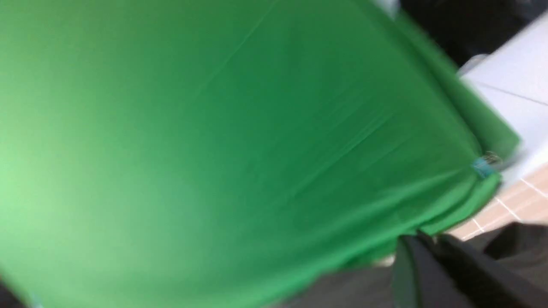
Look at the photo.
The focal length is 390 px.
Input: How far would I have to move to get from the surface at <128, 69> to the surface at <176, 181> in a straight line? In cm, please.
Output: about 21.5 centimeters
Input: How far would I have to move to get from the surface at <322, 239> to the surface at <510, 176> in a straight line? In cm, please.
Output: about 32.4 centimeters
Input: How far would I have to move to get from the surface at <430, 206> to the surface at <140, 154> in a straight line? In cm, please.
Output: about 52.5 centimeters
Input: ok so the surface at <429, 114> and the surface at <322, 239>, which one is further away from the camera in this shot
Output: the surface at <322, 239>
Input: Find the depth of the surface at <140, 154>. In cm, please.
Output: about 73.0 centimeters
